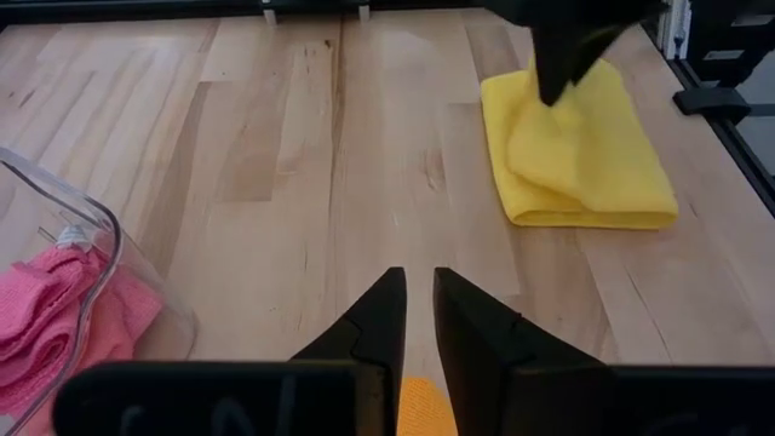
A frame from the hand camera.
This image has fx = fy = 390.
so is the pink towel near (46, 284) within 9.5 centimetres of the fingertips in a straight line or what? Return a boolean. false
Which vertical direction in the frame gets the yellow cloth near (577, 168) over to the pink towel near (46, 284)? down
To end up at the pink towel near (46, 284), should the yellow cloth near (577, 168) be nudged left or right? left
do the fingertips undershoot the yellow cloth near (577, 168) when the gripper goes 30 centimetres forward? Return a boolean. false
